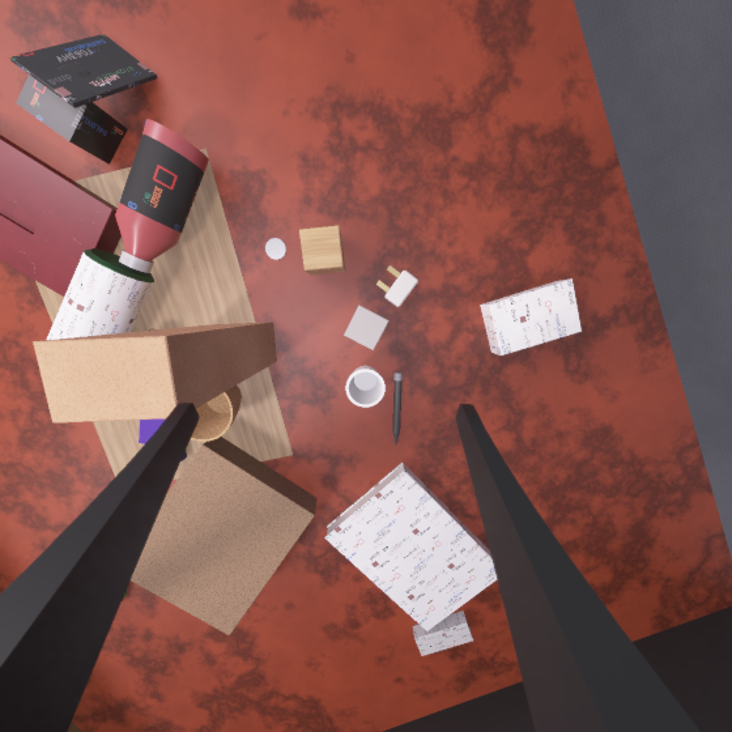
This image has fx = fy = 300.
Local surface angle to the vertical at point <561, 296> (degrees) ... 90
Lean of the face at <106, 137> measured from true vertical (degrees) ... 0
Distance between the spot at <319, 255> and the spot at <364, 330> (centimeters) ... 10
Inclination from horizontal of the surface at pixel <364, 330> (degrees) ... 0
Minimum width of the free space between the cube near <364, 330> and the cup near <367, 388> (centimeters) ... 2
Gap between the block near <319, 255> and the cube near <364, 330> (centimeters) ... 5
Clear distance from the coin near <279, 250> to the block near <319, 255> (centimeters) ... 3
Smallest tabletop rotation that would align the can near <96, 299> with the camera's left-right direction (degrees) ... 58
